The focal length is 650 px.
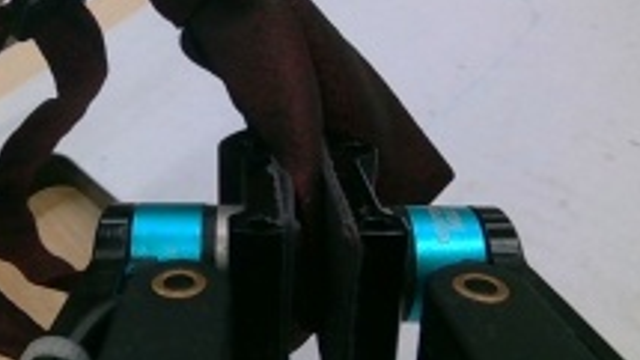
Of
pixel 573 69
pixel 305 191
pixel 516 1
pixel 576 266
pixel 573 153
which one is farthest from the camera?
pixel 516 1

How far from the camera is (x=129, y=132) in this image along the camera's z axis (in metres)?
0.328

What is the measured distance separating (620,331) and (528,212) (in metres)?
0.058

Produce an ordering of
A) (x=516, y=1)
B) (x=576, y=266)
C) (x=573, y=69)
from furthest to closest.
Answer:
(x=516, y=1)
(x=573, y=69)
(x=576, y=266)

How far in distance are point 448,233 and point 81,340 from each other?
0.046 m

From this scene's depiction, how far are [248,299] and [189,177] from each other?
231 mm

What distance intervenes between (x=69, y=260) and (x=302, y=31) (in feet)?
0.701

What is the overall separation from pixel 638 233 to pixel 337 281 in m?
0.227

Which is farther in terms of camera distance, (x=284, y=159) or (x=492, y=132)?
(x=492, y=132)

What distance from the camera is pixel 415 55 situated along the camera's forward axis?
0.354m

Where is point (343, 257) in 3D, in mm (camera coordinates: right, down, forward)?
(3, 10, 82)

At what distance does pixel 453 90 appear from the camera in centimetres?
33.6

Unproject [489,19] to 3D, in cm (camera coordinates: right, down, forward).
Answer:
(9.2, -8.9, 37.1)

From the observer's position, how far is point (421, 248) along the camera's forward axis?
83mm

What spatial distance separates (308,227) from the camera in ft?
0.296

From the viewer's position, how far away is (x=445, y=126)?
0.320 m

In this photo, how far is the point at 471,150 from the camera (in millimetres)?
309

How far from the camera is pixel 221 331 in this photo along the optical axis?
0.061 metres

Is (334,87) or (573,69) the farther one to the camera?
(573,69)

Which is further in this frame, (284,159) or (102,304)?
(284,159)

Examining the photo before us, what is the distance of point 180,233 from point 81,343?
21mm

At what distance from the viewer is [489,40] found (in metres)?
0.359

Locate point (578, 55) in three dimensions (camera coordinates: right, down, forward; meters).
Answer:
(0.130, -0.064, 0.348)
